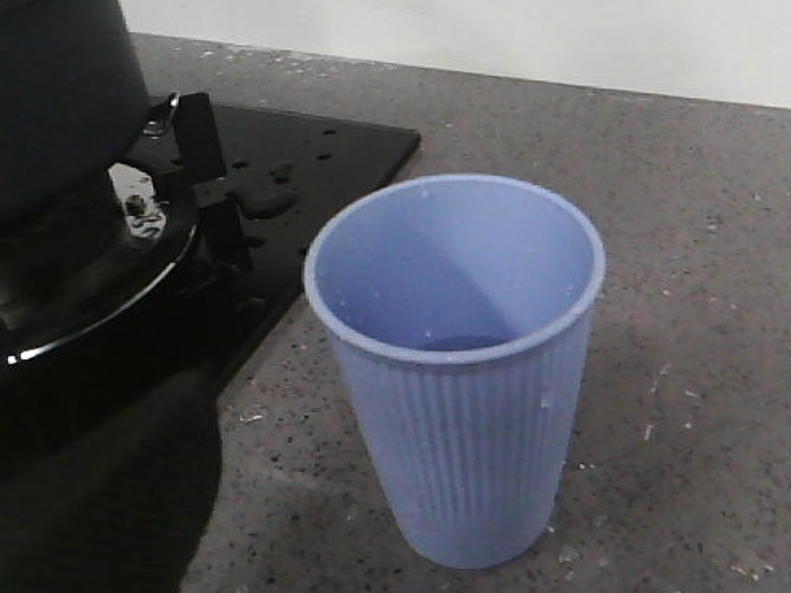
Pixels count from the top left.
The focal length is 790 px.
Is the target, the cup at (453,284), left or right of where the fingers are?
left
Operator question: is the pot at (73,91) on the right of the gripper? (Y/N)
N
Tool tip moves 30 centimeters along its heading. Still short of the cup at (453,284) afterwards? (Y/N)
N
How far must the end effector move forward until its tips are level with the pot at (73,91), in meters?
0.210 meters
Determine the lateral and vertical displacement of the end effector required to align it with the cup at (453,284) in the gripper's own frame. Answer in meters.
left by 0.024 meters; down by 0.048 meters
